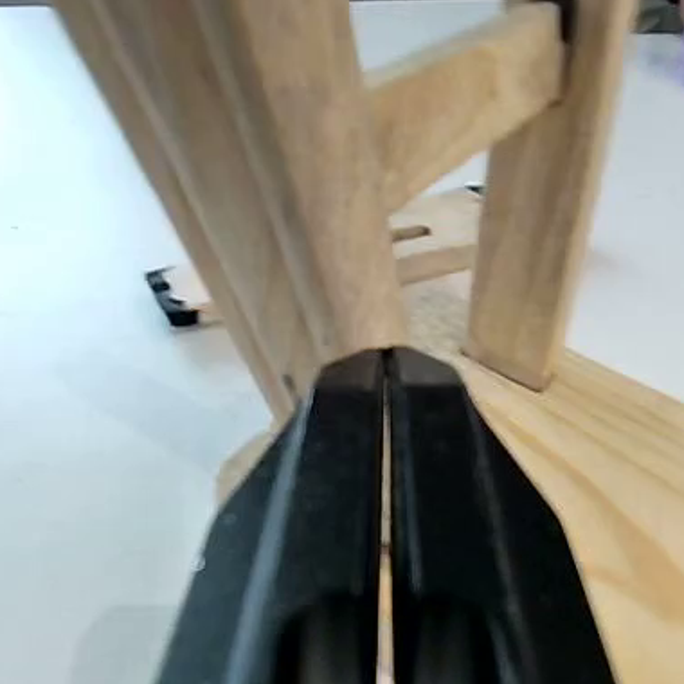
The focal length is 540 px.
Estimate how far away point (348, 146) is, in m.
0.098
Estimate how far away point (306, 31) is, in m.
0.086
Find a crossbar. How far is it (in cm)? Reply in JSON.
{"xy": [465, 74], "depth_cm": 12.5}
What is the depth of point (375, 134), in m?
0.104
